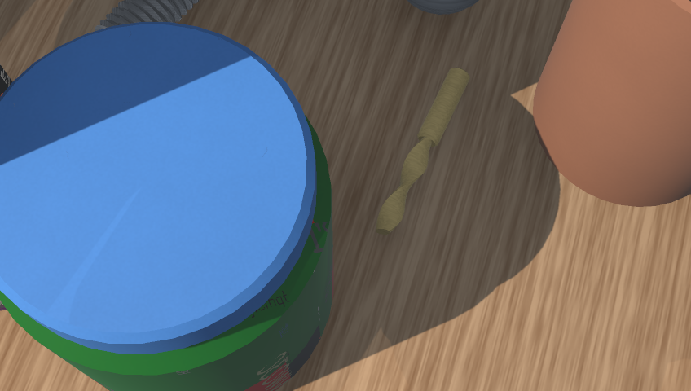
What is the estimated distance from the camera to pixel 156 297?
0.198 metres

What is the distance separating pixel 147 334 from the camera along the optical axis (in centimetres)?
19.6

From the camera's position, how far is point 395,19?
0.342 m

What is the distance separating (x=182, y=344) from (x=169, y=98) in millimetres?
58

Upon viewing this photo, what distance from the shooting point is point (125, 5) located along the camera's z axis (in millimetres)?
318

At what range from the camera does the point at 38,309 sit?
0.646 ft

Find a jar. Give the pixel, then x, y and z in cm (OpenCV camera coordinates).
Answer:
(165, 212), at (-4.1, 0.4, 20.5)

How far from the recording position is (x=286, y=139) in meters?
0.212

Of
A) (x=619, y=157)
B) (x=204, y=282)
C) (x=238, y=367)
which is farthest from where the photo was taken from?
(x=619, y=157)

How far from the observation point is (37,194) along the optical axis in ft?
0.678

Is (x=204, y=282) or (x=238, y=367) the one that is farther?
(x=238, y=367)

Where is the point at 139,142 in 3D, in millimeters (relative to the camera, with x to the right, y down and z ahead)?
(-48, -13, 212)

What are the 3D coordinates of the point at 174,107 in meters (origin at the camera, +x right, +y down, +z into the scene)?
(-0.041, -0.021, 0.215)

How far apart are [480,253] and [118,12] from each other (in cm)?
15.1

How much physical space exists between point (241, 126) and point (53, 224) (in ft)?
0.158

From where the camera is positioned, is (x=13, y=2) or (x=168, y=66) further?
(x=13, y=2)

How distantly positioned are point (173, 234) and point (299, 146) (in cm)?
3.6

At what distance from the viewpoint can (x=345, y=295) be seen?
0.993ft
